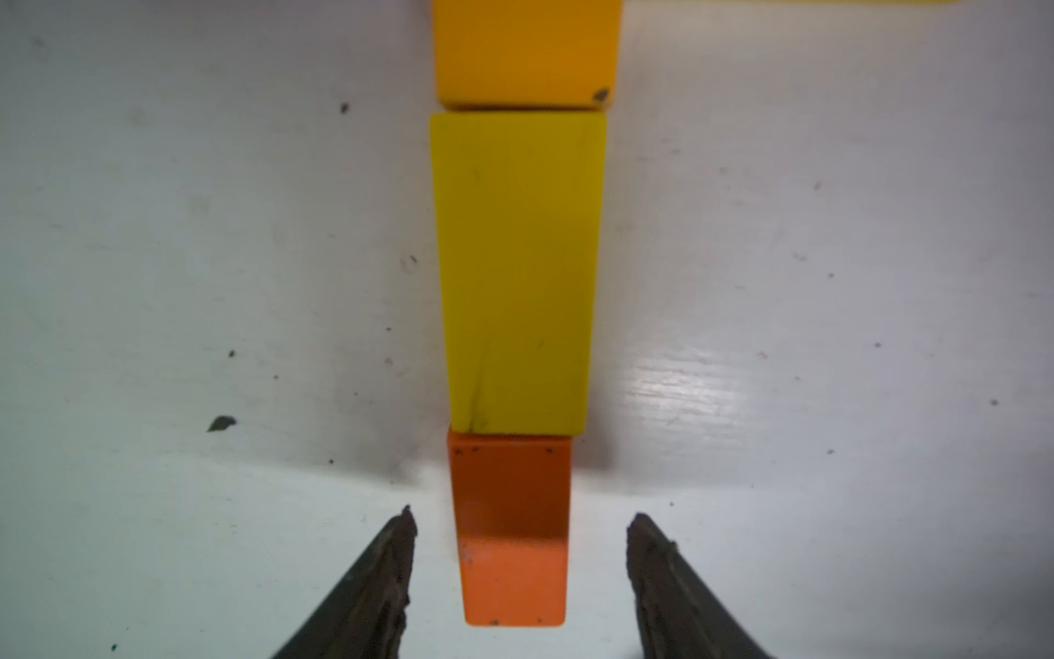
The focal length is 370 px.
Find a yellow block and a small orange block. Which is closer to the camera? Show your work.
Yellow block: at (517, 166), depth ≈ 6.4 cm
Small orange block: at (510, 474), depth ≈ 8.6 cm
Depths: 6.4 < 8.6
Answer: yellow block
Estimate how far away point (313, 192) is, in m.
0.080
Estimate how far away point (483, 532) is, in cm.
9.2
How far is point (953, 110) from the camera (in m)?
0.070
